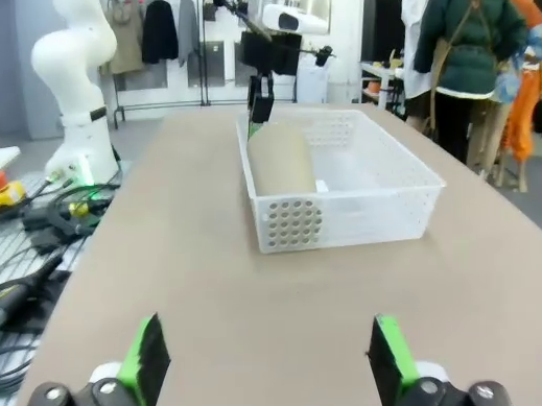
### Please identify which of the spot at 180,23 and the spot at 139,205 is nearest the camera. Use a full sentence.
The spot at 180,23 and the spot at 139,205 differ in depth, and the closer of them is the spot at 139,205.

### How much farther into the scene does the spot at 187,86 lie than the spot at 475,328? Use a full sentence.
Along the optical axis, the spot at 187,86 is offset behind the spot at 475,328 by 3.67 meters.

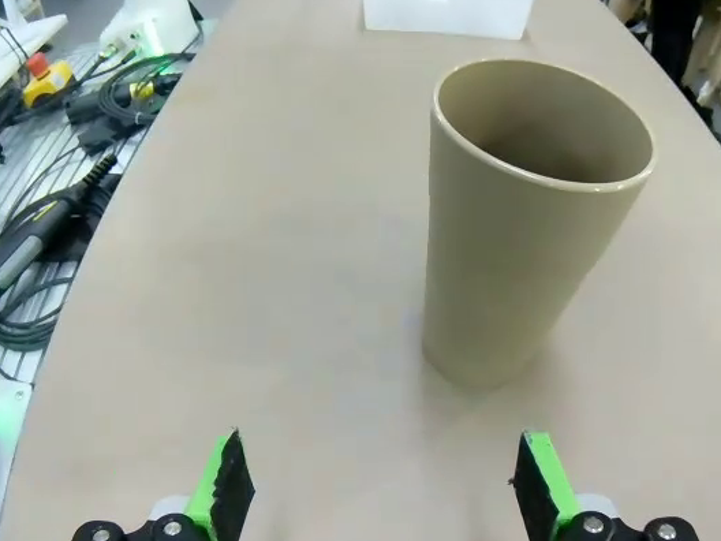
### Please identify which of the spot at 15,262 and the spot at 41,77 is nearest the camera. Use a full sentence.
The spot at 15,262 and the spot at 41,77 differ in depth, and the closer of them is the spot at 15,262.

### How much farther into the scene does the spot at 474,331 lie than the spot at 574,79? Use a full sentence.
Along the optical axis, the spot at 474,331 is offset behind the spot at 574,79 by 0.04 meters.

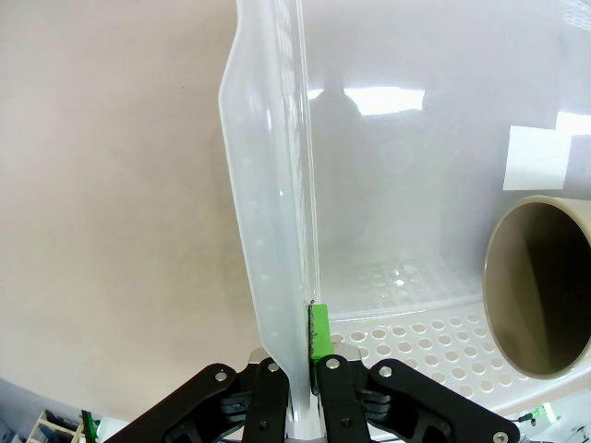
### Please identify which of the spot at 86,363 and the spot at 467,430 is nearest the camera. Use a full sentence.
The spot at 86,363 and the spot at 467,430 differ in depth, and the closer of them is the spot at 467,430.

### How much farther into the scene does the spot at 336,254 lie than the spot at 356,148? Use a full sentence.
Along the optical axis, the spot at 336,254 is offset behind the spot at 356,148 by 0.03 meters.

